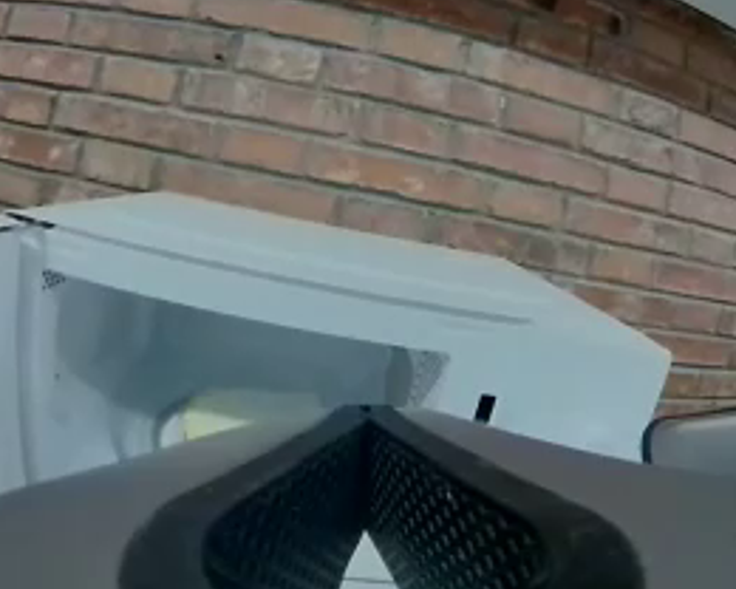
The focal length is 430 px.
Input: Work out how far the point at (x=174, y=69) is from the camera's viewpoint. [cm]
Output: 46.3cm
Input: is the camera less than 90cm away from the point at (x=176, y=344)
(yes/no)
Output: Yes
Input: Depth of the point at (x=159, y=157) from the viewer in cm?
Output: 49.5cm
